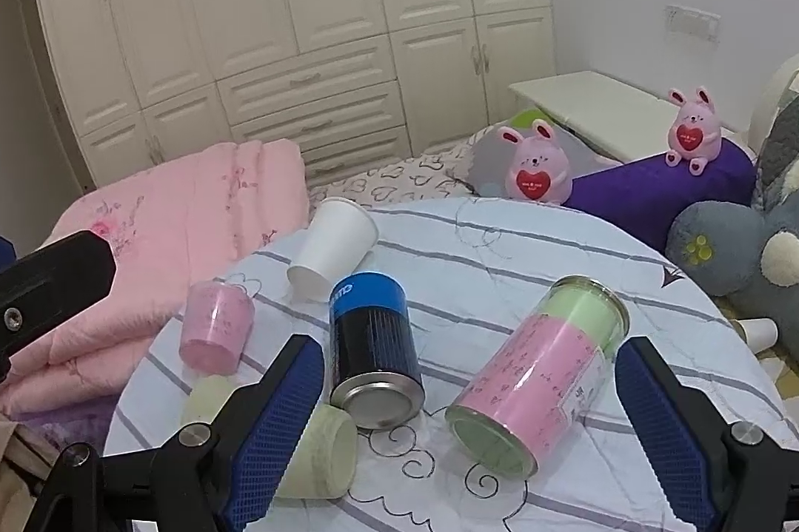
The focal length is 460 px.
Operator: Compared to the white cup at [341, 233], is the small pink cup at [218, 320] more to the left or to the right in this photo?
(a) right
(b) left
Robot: b
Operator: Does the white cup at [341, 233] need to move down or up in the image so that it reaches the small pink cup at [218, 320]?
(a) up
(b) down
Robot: b
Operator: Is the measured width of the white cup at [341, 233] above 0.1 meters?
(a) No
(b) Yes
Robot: a
